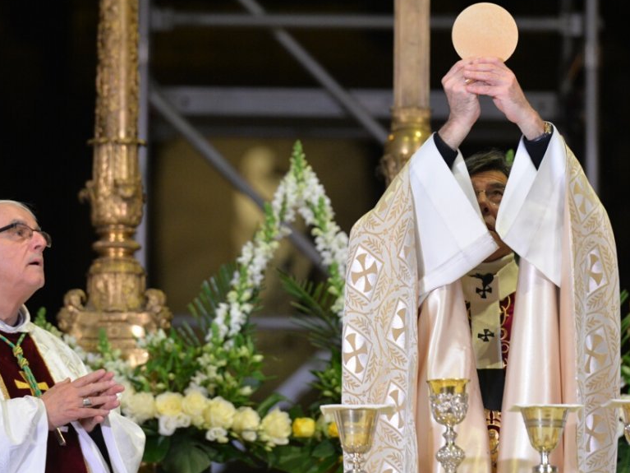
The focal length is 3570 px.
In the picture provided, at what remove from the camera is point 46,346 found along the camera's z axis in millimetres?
10719

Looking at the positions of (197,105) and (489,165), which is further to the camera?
(197,105)

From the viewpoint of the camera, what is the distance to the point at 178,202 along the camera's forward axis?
18.0m

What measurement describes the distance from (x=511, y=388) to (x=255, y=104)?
345 inches

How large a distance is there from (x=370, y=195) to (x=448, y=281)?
8681 millimetres

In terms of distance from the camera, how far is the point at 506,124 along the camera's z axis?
1759 cm

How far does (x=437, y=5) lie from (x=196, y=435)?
6.78 m

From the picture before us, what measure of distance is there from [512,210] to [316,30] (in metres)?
9.34

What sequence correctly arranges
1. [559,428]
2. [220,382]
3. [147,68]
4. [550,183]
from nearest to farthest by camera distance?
[559,428] < [550,183] < [220,382] < [147,68]

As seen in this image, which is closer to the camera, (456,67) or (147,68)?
(456,67)

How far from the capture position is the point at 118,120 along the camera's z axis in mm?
13002

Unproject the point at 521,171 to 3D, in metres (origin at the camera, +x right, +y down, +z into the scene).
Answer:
(0.53, -0.17, 9.25)

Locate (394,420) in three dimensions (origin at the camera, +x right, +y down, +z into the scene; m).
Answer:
(0.21, 0.48, 9.29)

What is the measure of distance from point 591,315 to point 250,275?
3117mm

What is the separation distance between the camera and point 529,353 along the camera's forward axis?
9.25 meters

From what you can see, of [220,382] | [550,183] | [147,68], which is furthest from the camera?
[147,68]

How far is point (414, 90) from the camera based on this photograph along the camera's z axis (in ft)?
42.6

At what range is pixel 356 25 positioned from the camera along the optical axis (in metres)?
16.8

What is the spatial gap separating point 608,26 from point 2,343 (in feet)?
24.6

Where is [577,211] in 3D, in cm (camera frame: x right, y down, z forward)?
(69, -6, 938)

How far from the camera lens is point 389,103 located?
17664mm

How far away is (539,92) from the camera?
17.7 m

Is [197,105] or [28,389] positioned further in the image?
[197,105]
